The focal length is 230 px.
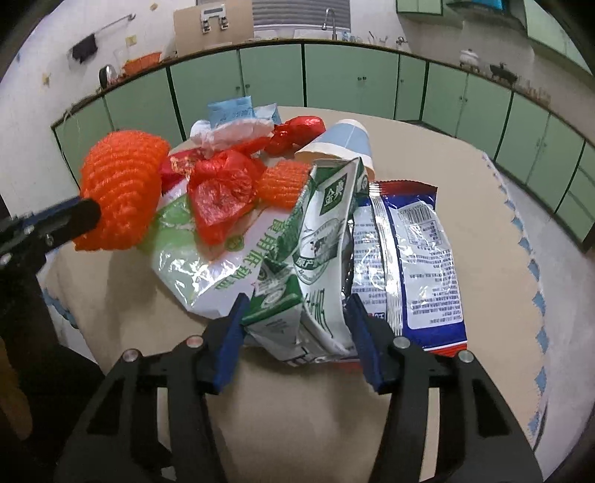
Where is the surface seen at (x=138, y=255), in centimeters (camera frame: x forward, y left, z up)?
(17.6, 15.2, -1.2)

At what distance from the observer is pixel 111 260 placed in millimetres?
174

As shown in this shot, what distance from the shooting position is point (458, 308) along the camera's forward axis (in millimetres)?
110

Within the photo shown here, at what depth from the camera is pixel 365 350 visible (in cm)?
7.9

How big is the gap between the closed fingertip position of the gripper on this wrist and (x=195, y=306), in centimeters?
6.7

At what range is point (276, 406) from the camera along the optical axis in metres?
0.098

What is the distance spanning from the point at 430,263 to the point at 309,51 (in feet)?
5.379

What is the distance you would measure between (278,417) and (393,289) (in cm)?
9.6

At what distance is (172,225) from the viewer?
0.536ft

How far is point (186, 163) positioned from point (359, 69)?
5.795ft

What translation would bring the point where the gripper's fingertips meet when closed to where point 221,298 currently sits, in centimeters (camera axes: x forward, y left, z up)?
(0.5, 5.0, 0.2)

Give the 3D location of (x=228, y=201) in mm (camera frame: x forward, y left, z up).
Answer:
(165, 53, 32)

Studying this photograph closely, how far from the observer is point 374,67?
1.343 m

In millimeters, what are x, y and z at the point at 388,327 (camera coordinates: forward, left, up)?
(84, -37, -34)

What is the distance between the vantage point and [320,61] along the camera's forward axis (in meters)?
1.203

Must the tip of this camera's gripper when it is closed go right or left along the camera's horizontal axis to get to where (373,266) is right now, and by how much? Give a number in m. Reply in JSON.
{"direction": "right", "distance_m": 0.043}

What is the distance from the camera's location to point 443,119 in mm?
1638

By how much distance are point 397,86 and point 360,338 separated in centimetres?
222.4

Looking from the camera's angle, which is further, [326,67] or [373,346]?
[326,67]

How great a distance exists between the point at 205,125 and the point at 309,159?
0.120 metres

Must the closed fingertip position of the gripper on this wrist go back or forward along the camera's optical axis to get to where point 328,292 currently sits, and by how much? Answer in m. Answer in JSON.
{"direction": "back", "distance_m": 0.024}

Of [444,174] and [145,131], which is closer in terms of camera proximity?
[444,174]

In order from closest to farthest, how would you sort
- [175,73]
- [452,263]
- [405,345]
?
[405,345]
[452,263]
[175,73]

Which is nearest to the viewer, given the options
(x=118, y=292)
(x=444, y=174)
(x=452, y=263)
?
(x=452, y=263)

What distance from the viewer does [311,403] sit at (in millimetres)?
99

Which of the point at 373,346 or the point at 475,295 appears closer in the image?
the point at 373,346
